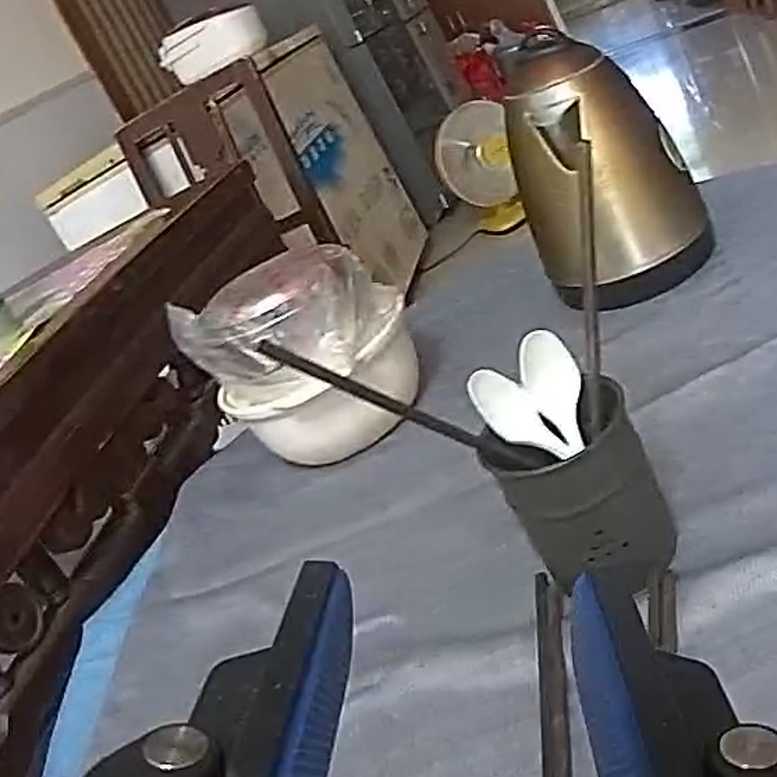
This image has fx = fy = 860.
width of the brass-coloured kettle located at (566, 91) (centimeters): 13
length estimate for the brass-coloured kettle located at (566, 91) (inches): 9
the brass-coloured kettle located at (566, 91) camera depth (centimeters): 65
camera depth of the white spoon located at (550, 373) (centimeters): 44
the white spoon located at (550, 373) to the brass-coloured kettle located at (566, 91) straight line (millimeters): 299
